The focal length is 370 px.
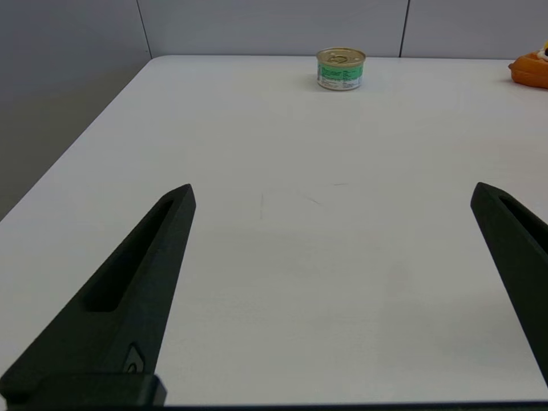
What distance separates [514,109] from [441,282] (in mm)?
315

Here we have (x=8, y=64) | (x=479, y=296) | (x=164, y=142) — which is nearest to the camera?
(x=479, y=296)

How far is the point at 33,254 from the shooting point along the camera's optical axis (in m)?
0.284

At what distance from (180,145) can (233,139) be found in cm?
5.5

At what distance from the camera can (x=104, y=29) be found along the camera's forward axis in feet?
1.972

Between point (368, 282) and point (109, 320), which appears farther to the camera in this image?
point (368, 282)

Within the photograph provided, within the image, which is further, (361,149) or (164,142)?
(164,142)

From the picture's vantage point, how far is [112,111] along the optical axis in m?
0.463

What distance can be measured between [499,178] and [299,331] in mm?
242

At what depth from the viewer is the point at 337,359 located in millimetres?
203

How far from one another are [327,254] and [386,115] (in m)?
0.235

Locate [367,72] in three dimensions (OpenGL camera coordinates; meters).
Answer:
(0.138, 0.195, -0.532)

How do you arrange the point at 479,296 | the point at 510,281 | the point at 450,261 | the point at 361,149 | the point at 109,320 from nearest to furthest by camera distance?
the point at 109,320 → the point at 510,281 → the point at 479,296 → the point at 450,261 → the point at 361,149

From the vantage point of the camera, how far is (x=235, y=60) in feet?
1.915

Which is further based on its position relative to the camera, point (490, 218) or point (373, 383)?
point (373, 383)

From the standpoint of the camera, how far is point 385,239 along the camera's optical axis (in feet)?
0.891

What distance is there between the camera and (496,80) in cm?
49.8

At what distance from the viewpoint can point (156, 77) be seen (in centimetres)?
54.2

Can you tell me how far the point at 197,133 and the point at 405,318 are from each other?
0.956ft

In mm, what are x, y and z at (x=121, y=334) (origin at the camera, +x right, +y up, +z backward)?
(-29, -24, -72)

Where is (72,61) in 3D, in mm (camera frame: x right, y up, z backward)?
(-329, 236, -640)

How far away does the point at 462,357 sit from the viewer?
197mm

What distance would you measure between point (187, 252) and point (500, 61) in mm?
574
